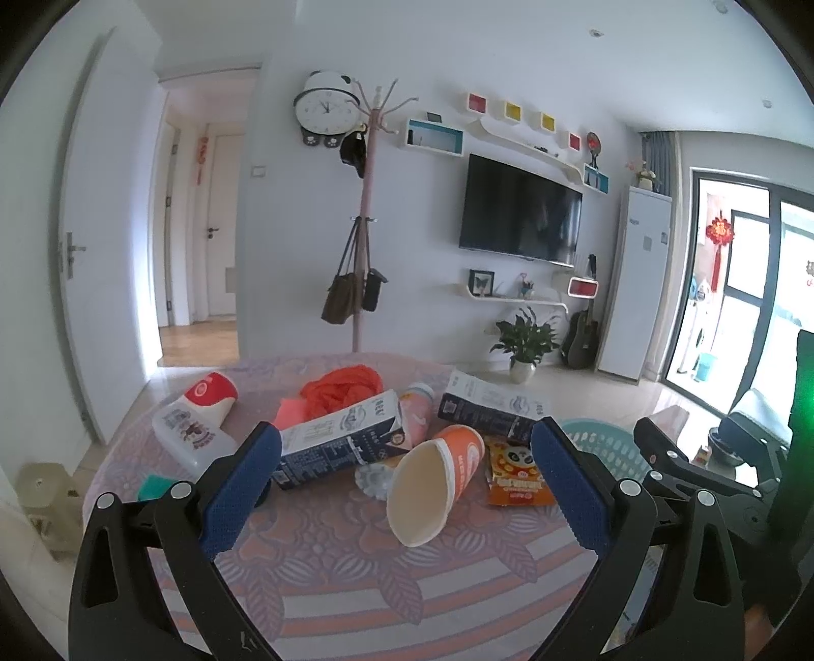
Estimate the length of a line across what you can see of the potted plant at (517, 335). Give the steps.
Real size ~ 37.8 cm
Edge pixels: (506, 320), (538, 363)
Size in the image = sqrt((538 - 506)**2 + (363 - 320)**2) = 54 px
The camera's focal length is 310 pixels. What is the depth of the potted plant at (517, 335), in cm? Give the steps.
Depth = focal length * real size / size in the image = 310 * 37.8 / 54 = 217.0 cm
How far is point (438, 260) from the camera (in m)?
1.93
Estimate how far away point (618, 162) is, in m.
2.12
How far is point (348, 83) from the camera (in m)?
1.37
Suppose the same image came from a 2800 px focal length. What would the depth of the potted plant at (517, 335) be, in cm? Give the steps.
Depth = focal length * real size / size in the image = 2800 * 37.8 / 54 = 1960.0 cm
